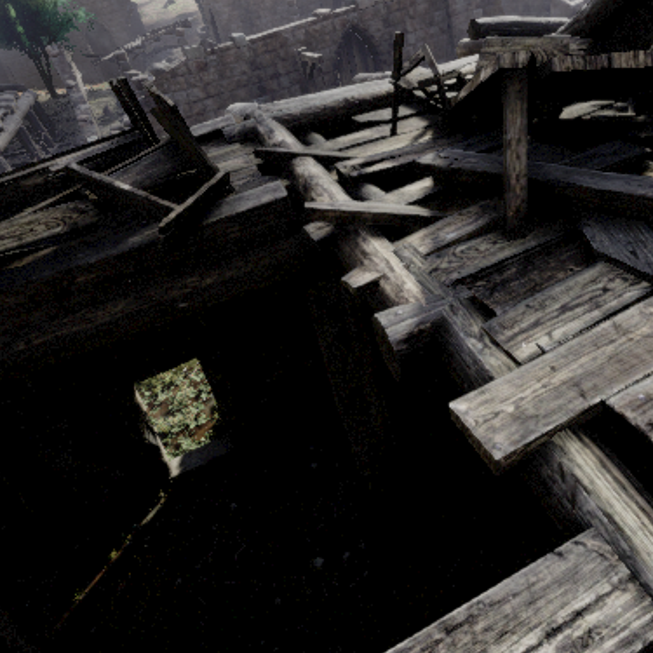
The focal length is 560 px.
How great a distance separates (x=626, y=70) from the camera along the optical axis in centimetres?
316

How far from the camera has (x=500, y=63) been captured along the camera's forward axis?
125 inches

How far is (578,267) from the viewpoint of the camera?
10.5ft

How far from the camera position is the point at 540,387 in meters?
2.59

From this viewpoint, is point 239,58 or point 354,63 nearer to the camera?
point 239,58

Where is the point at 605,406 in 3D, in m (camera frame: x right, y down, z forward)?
(1.25, 0.34, 2.44)

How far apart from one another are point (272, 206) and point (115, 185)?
4.22 feet

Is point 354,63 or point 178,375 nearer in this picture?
point 178,375

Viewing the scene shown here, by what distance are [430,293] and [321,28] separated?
56.4 ft

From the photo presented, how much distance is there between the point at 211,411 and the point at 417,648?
988cm

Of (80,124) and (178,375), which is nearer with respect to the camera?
(178,375)

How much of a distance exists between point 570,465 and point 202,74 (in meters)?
17.8

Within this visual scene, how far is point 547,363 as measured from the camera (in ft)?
8.81

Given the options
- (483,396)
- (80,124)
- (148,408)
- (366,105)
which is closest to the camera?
(483,396)

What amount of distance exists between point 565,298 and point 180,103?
55.8ft

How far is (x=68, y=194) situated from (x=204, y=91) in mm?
13585

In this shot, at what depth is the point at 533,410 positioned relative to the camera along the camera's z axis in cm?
251

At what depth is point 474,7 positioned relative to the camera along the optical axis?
18.7 metres

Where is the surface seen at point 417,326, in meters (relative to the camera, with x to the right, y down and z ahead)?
(0.54, -0.02, 3.24)

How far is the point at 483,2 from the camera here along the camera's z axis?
19.0 m

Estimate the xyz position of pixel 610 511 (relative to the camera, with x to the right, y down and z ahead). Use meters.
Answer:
(1.10, 0.70, 2.16)

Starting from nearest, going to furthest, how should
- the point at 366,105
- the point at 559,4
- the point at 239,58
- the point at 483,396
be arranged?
the point at 483,396, the point at 366,105, the point at 239,58, the point at 559,4

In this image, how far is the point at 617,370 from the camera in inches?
99.7
